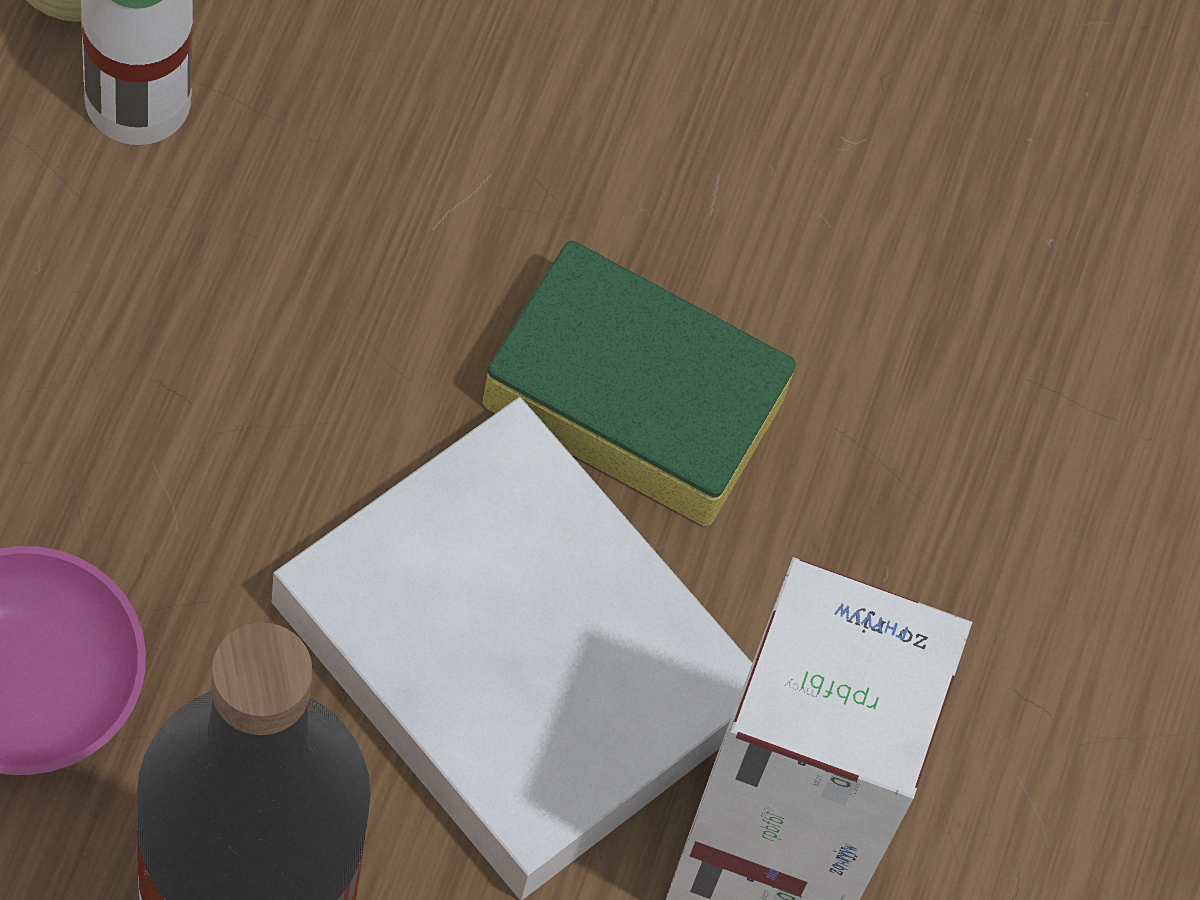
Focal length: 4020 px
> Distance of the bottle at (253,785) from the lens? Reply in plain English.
The range from the camera to the bottle at (253,785) is 1.26 meters.
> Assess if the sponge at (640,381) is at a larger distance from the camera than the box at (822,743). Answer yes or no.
yes
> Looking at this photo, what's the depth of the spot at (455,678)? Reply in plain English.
The range from the camera to the spot at (455,678) is 1.50 meters.
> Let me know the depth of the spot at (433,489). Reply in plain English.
The spot at (433,489) is at a depth of 1.53 meters.
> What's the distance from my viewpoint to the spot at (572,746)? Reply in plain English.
Relative to the camera, the spot at (572,746) sits at a depth of 1.49 meters.
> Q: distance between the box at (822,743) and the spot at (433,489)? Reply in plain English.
A string stretched from the box at (822,743) to the spot at (433,489) would measure 0.26 meters.
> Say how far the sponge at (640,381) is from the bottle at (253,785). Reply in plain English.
Measured point to point, the sponge at (640,381) and the bottle at (253,785) are 0.35 meters apart.
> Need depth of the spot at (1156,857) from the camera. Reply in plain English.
In camera coordinates, the spot at (1156,857) has a depth of 1.53 meters.
